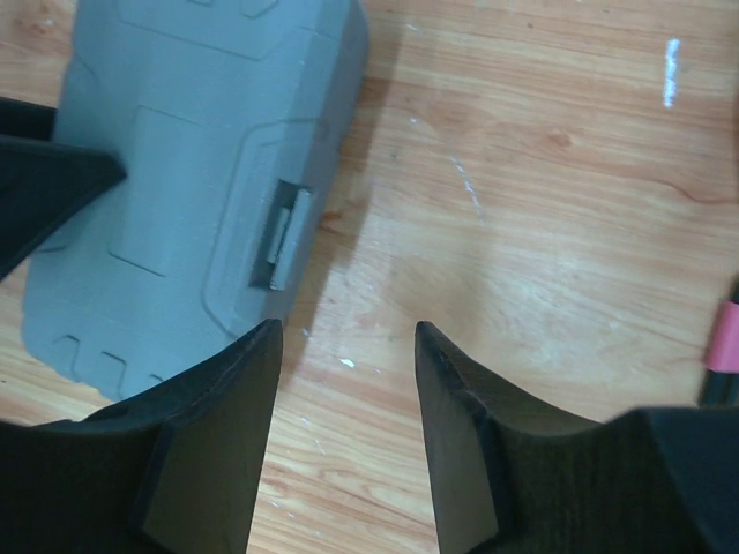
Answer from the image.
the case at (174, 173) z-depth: 182 mm.
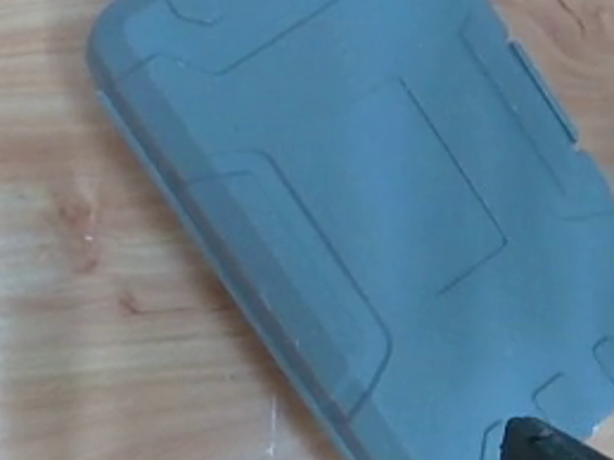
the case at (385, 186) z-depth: 294 mm.
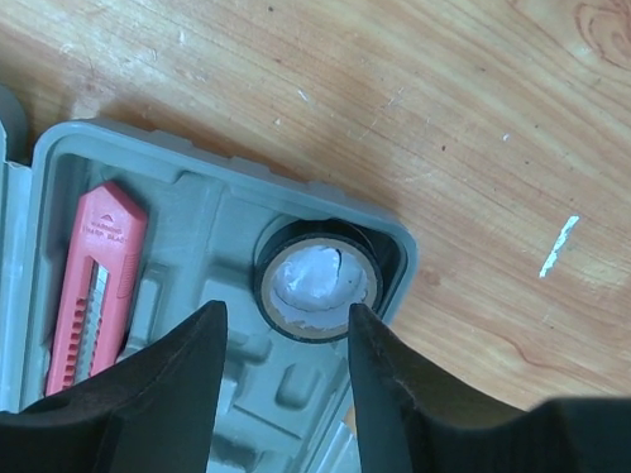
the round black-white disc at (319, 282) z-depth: 172 mm.
